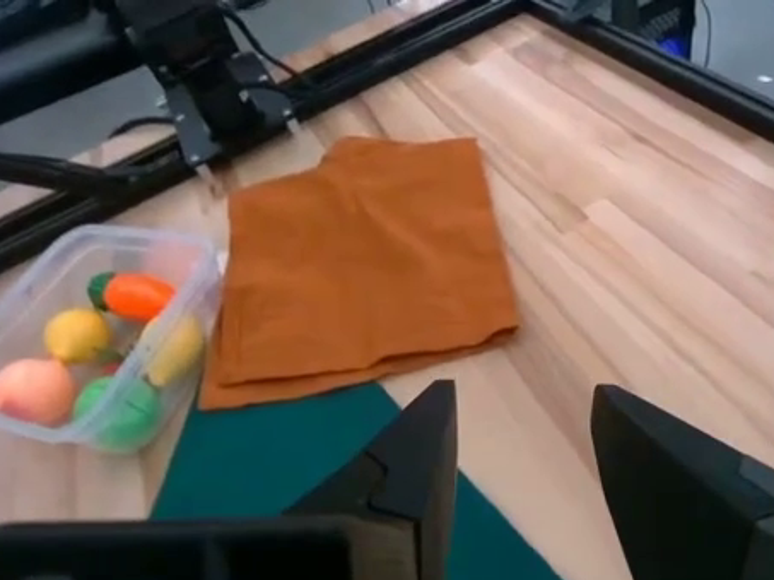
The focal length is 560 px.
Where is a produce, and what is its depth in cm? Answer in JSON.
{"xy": [33, 390], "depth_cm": 38.4}
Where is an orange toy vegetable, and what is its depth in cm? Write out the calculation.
Position in the image: (132, 296)
Opposite edges: (124, 317), (134, 274)
Size in the image = sqrt((134 - 124)^2 + (317 - 274)^2) = 44 px
Physical size: about 3.6 cm
Distance from the camera = focal length * physical size / size in the image = 560 * 3.6 / 44 = 45.8 cm
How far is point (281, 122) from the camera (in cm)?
59.6
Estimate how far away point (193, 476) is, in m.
0.360
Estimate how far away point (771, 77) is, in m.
1.794
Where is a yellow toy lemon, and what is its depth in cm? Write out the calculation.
Position in the image: (79, 332)
Opposite edges: (77, 308), (77, 361)
Size in the image = 361 - 308 = 53 px
Physical size: about 4.2 cm
Distance from the camera = focal length * physical size / size in the image = 560 * 4.2 / 53 = 44.4 cm
